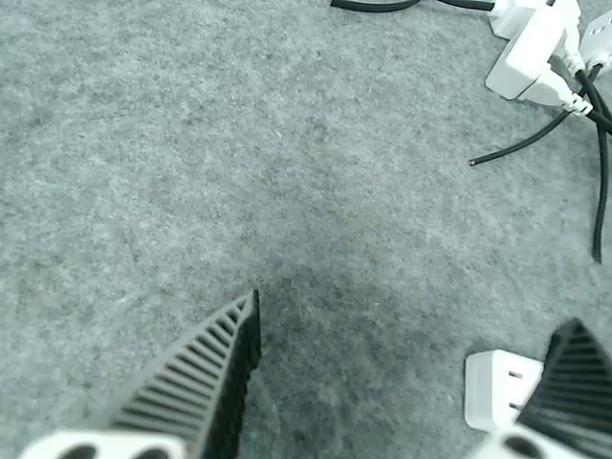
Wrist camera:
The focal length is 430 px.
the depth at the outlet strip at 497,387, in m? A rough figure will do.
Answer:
0.17 meters.
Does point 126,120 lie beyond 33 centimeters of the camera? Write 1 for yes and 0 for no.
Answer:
0
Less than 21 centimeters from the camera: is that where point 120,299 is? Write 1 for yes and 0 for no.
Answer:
1
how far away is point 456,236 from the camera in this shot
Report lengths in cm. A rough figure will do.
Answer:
21 centimeters.
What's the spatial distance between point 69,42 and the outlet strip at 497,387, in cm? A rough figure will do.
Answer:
23 centimeters.
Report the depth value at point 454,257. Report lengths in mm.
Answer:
207 millimeters.
